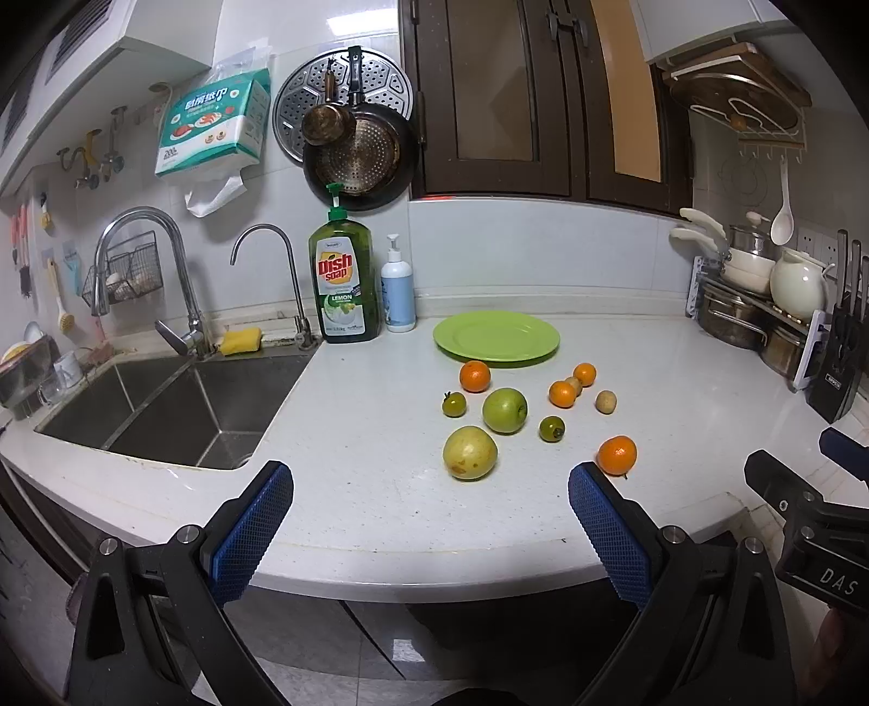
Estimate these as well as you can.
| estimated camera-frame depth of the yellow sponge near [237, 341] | 634 mm |
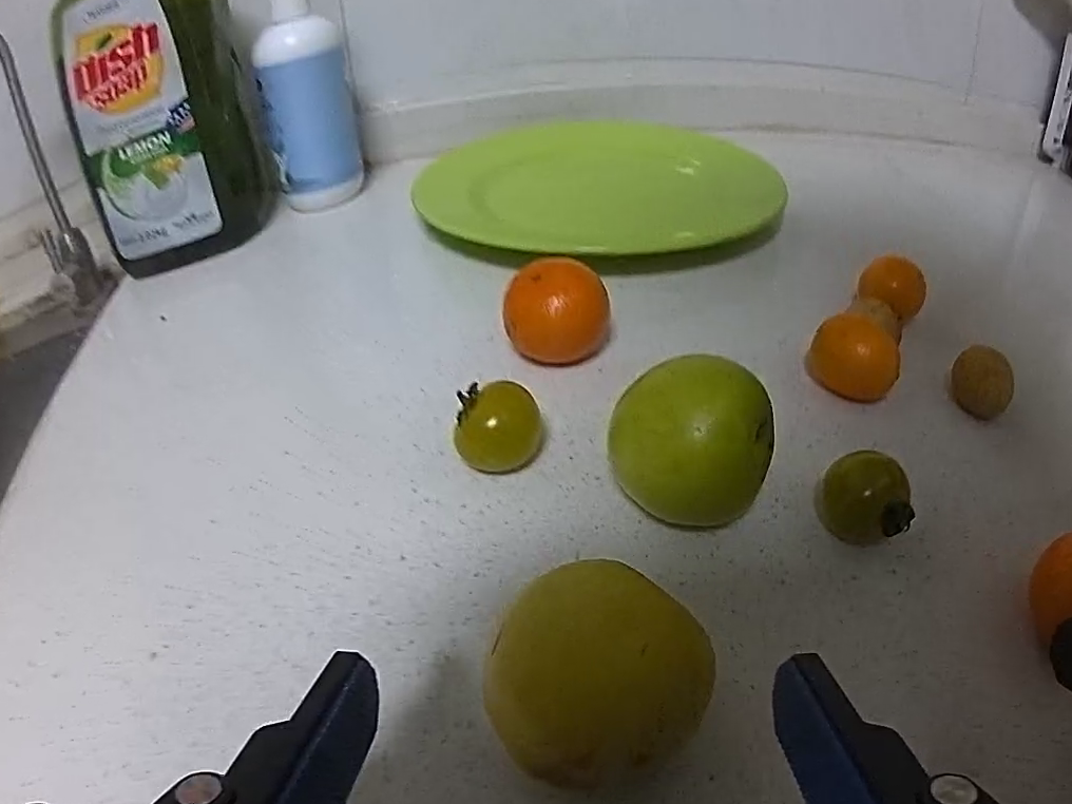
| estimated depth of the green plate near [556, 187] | 367 mm |
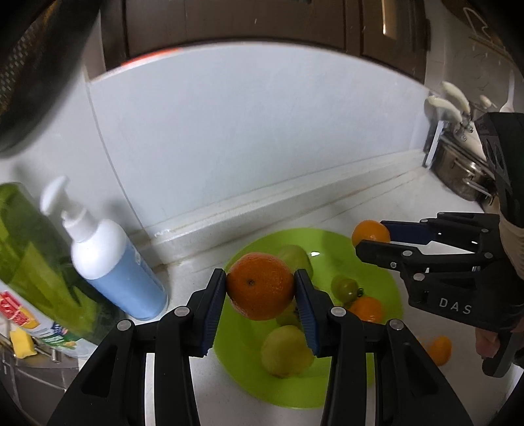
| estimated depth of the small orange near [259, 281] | 103 mm |
